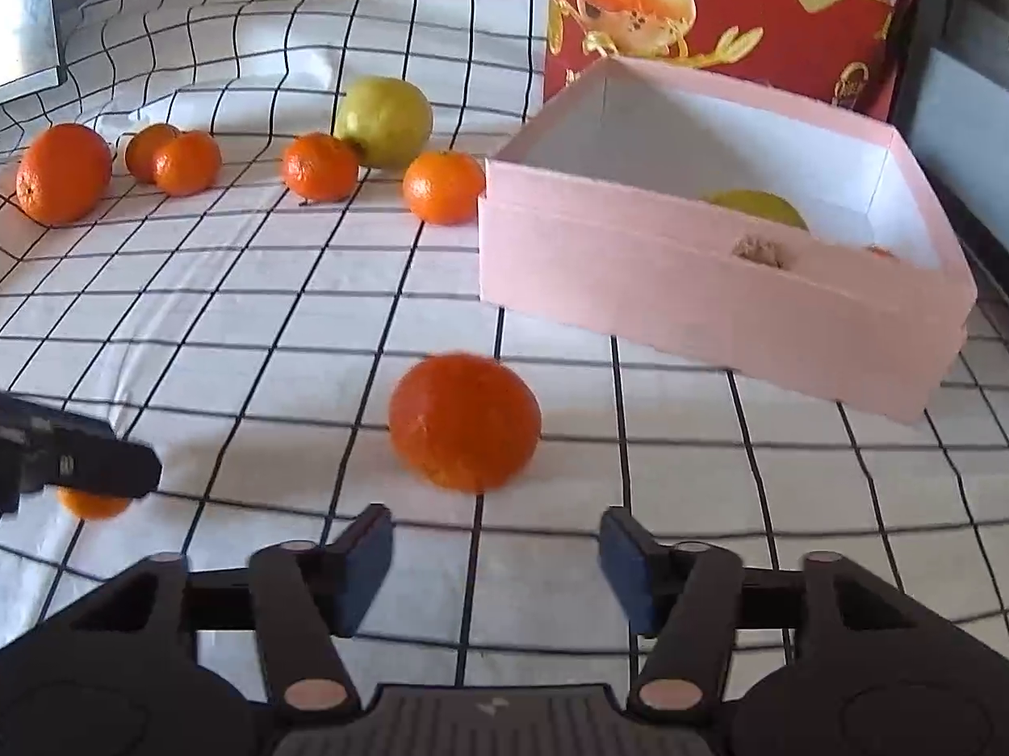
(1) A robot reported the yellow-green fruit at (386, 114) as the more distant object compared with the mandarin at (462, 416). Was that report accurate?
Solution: yes
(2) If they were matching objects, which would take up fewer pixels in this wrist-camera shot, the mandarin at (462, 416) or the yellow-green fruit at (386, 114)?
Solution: the yellow-green fruit
